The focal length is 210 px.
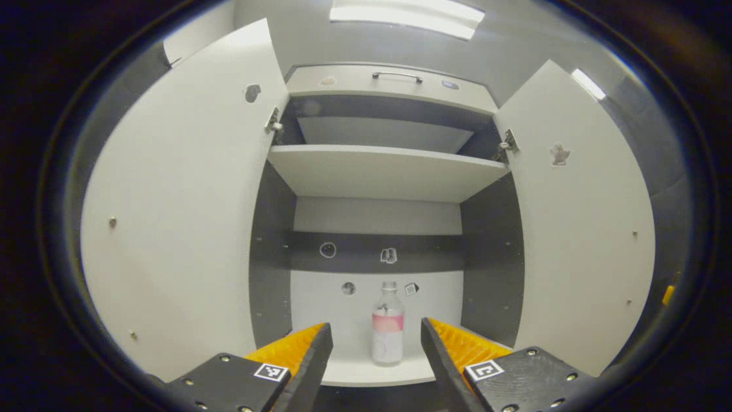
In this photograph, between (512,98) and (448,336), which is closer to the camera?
(448,336)

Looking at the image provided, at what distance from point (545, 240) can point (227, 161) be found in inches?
20.10

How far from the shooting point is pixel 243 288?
25.4 centimetres

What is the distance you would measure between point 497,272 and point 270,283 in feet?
1.684

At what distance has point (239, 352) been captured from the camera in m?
0.183

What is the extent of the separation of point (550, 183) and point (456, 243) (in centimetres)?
39.1

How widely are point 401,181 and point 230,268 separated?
413 millimetres

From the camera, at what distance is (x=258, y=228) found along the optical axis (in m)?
0.333

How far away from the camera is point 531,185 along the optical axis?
30.8cm

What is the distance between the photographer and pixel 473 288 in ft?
1.616

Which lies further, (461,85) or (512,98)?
(461,85)

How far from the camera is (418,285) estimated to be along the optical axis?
55.2 centimetres

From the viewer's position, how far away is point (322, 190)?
1.859ft

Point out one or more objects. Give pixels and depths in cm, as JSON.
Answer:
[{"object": "cabinet", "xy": [388, 87], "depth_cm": 40.7}]

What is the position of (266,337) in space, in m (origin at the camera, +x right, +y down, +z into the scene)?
(-0.198, 0.284, 0.294)

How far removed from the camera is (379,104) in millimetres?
435

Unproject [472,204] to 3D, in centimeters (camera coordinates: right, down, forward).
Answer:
(31.3, -0.8, 56.0)

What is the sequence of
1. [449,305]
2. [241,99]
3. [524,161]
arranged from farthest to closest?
[449,305]
[524,161]
[241,99]
